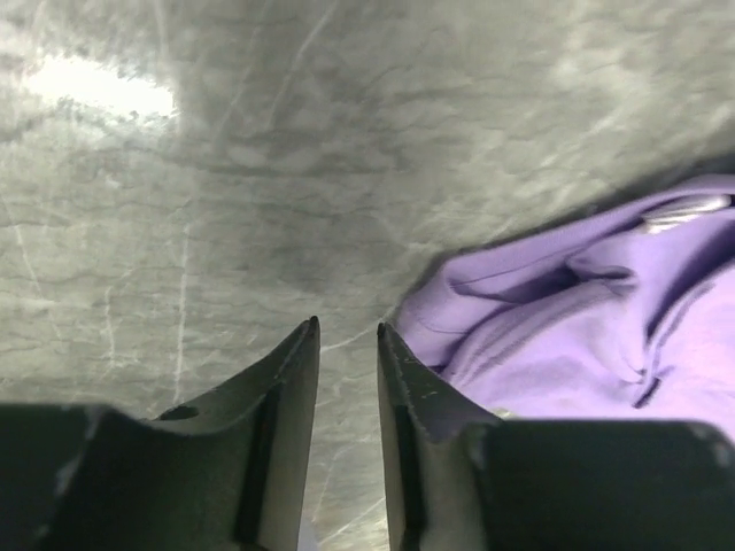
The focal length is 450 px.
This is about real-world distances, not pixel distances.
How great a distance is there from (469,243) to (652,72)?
76 mm

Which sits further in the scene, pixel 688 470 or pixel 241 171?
pixel 241 171

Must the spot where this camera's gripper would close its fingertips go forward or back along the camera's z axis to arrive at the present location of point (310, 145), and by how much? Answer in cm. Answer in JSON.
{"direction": "back", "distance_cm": 2.4}

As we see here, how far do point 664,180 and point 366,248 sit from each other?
0.374 feet

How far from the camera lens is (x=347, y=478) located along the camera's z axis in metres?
0.27

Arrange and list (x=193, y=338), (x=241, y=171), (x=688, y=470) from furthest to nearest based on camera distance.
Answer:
(x=193, y=338), (x=241, y=171), (x=688, y=470)

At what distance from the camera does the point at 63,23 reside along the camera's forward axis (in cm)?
9.4

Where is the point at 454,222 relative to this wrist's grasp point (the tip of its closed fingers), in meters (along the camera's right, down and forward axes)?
(0.036, -0.037, 0.006)

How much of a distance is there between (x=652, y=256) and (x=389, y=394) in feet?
0.47

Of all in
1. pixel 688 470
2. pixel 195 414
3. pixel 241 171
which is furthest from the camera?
pixel 241 171

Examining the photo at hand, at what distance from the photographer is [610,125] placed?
0.471 ft

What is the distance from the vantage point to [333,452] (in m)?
0.24

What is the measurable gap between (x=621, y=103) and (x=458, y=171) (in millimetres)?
55

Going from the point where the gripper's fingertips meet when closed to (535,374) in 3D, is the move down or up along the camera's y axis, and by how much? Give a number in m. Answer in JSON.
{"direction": "down", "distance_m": 0.025}

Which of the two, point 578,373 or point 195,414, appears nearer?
point 195,414

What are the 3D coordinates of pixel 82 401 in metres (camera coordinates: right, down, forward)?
(-0.110, 0.048, 0.173)

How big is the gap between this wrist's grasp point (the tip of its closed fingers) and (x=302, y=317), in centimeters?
2.7

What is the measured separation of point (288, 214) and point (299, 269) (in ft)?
0.07

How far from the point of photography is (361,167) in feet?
0.44

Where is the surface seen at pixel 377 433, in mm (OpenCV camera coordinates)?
(6, 83, 241)

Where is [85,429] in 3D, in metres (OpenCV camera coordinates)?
(-0.021, 0.011, 0.034)

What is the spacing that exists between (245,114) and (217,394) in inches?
2.80

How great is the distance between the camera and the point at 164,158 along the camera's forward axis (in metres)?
0.12

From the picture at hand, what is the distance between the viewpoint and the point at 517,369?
192 millimetres

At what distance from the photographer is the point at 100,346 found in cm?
15.6

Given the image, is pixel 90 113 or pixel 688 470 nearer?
pixel 688 470

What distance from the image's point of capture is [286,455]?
9.4 centimetres
